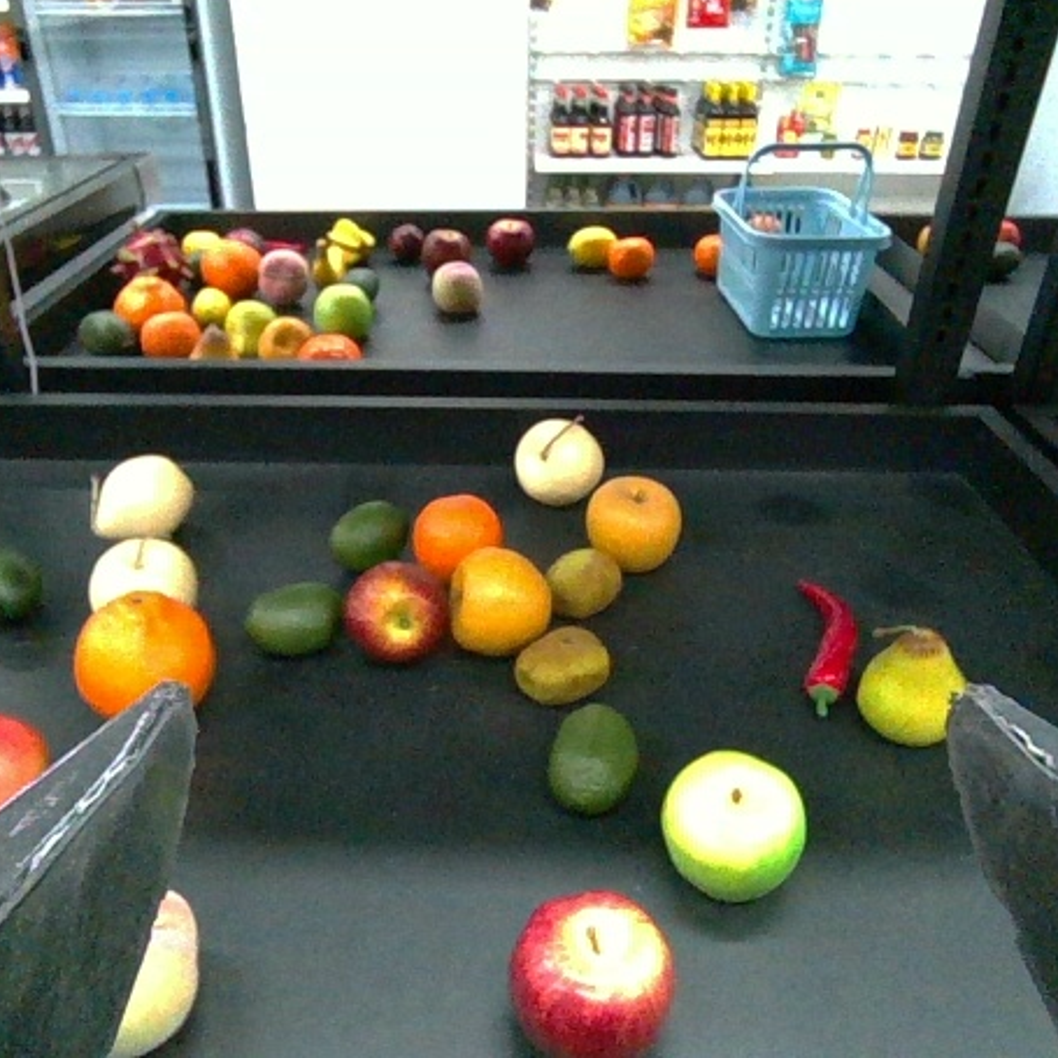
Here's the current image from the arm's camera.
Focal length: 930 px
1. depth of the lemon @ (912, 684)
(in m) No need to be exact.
Somewhere near 0.63 metres.
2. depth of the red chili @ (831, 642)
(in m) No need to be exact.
Somewhere near 0.72 metres.
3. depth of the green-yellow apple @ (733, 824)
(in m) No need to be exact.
Somewhere near 0.53 metres.
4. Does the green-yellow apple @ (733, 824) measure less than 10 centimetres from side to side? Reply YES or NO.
YES
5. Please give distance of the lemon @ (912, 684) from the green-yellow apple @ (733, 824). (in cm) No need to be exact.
It's about 19 centimetres.
